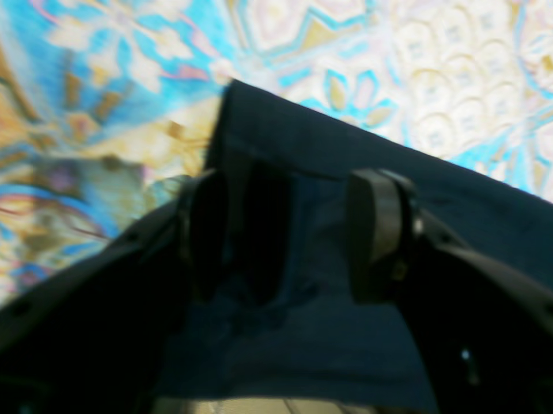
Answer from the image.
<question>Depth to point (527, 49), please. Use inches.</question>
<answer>8.0</answer>
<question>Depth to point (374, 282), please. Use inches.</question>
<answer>3.5</answer>
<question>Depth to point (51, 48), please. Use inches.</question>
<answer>5.6</answer>
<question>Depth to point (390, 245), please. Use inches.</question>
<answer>3.2</answer>
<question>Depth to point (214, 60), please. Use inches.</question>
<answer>6.2</answer>
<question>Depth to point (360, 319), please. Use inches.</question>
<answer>7.2</answer>
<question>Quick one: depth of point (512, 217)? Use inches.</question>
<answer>8.1</answer>
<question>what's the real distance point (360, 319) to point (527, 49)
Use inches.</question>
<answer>8.5</answer>
